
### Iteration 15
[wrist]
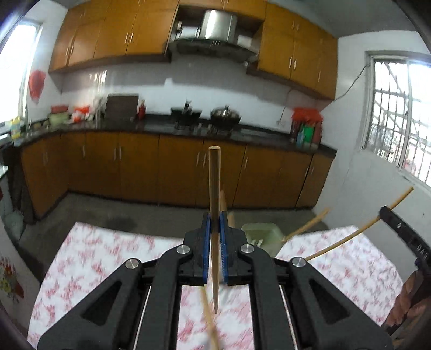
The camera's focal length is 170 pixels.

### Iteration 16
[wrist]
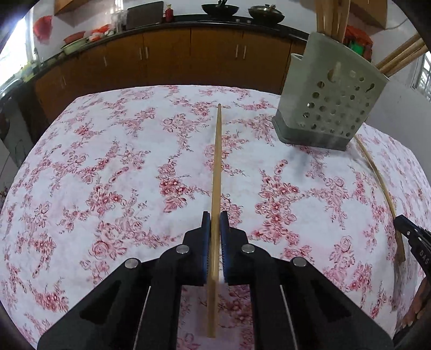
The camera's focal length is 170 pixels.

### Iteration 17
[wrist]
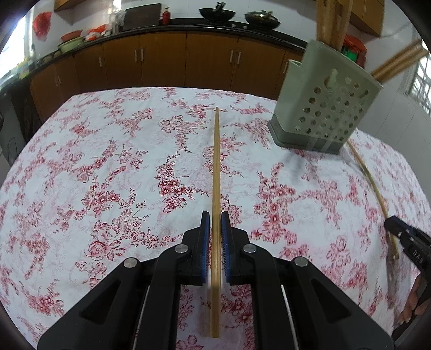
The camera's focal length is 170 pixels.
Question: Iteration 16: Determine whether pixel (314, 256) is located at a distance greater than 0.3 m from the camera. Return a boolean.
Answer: false

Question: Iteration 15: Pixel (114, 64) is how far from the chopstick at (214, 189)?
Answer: Just about 2.18 m.

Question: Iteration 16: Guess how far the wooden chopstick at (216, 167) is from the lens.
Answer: Its depth is about 0.15 m.

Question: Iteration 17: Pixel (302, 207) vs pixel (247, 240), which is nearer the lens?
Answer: Pixel (247, 240) is in front.

